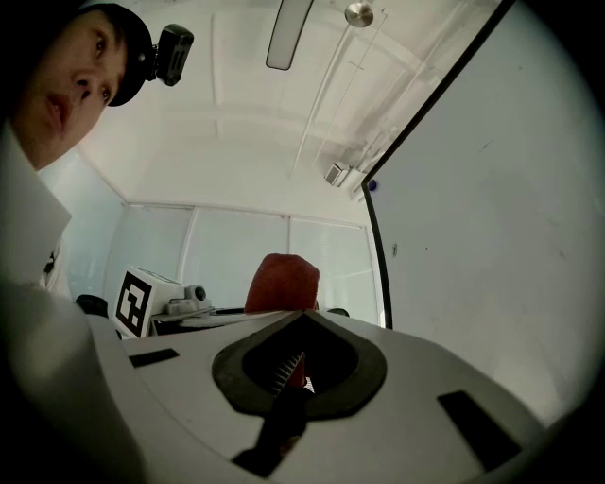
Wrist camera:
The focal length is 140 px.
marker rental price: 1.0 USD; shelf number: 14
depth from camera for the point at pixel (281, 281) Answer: around 0.15 m
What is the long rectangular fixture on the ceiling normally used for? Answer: It is normally used to light the room.
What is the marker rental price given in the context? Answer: 1.0 USD
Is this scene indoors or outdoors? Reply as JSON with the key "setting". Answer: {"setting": "indoors"}
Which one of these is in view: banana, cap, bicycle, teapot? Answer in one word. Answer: Cap
